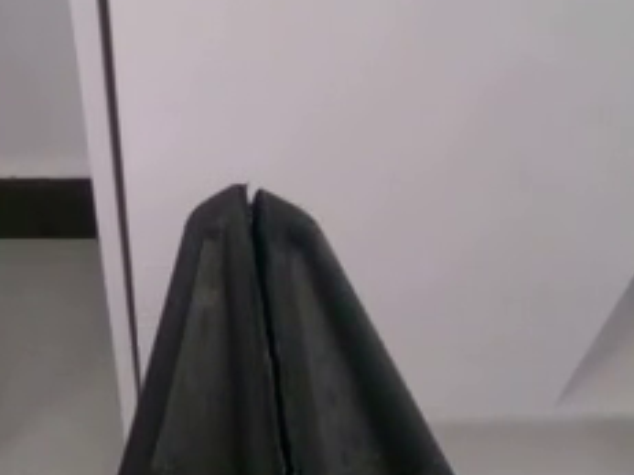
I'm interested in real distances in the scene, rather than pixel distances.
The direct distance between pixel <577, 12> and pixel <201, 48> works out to 110 millimetres.
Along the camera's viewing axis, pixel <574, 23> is 280 millimetres out.
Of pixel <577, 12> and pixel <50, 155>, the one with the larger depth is pixel <50, 155>.
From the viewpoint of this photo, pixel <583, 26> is 280 millimetres away.
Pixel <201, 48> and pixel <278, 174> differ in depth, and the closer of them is pixel <201, 48>.
